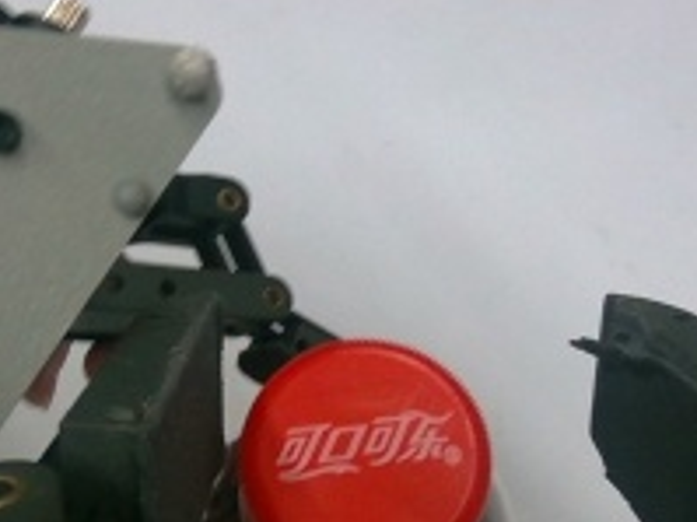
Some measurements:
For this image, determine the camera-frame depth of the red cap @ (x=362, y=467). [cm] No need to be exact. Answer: Close to 8 cm.
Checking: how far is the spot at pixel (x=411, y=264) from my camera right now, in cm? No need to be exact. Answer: Estimated at 33 cm.
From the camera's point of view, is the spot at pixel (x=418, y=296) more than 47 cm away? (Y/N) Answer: N
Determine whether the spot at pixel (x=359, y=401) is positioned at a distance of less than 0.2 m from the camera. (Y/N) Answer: Y
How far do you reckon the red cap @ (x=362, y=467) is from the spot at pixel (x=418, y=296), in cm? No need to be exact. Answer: 24 cm
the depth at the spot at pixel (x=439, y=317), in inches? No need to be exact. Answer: About 12 in from the camera.
